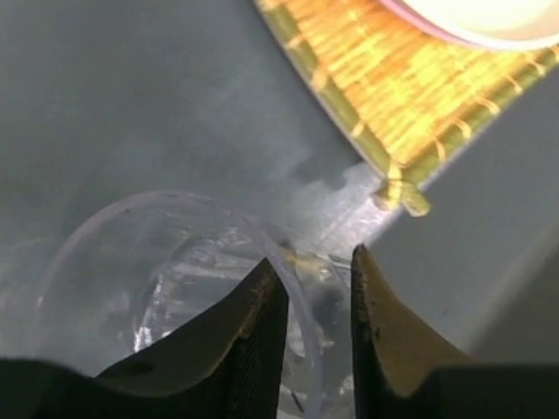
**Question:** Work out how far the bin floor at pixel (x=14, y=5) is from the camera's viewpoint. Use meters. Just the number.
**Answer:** 0.183

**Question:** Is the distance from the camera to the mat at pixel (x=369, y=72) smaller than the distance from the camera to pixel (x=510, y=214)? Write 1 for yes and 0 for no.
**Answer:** 1

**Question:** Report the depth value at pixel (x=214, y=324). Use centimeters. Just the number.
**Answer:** 9.5

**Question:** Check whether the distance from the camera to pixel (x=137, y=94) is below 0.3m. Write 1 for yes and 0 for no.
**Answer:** 1

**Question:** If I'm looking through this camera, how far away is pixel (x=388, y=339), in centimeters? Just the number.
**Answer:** 8.5

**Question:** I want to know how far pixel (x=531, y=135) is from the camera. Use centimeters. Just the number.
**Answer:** 27.3

